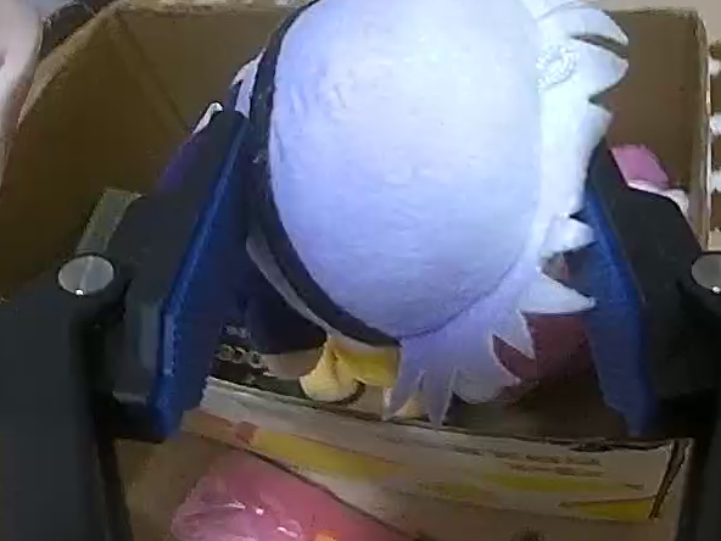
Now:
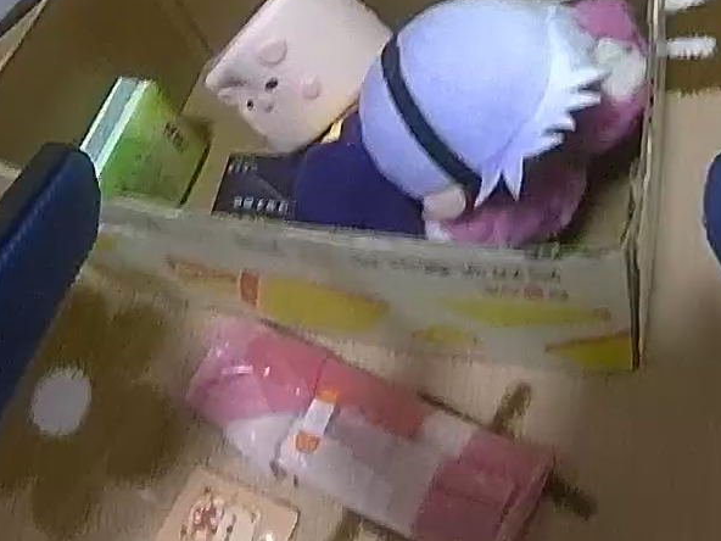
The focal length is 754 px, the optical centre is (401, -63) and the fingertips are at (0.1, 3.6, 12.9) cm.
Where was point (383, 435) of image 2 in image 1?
out of view
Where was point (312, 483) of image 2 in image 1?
out of view
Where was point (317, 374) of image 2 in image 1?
[313, 517]
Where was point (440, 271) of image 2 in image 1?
[469, 451]
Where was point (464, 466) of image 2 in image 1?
out of view
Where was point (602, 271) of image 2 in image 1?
[645, 460]
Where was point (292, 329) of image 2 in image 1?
[288, 466]
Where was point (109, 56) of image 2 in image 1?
[98, 165]
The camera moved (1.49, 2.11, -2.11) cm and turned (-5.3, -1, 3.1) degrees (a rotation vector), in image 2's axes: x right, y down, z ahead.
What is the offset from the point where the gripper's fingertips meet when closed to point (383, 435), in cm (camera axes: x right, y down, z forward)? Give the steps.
Same point in image 1: out of view, so can't triangulate
Estimated depth ≈ 21.1 cm
Right of the camera ≈ -0.6 cm
Down from the camera ≈ 16.6 cm
Offset = (right, down, depth) - fingertips = (-0.6, 16.6, 21.1) - (0.1, 3.6, 12.9) = (-0.7, 13.0, 8.2) cm
Would closing now pinch that exact spot? no
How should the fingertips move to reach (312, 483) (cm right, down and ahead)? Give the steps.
Same point in image 1: out of view, so can't triangulate
Estimated depth ≈ 20.6 cm
Right of the camera ≈ -3.1 cm
Down from the camera ≈ 18.6 cm
Offset = (right, down, depth) - fingertips = (-3.1, 18.6, 20.6) - (0.1, 3.6, 12.9) = (-3.2, 15.0, 7.7) cm
Would closing now pinch that exact spot? no
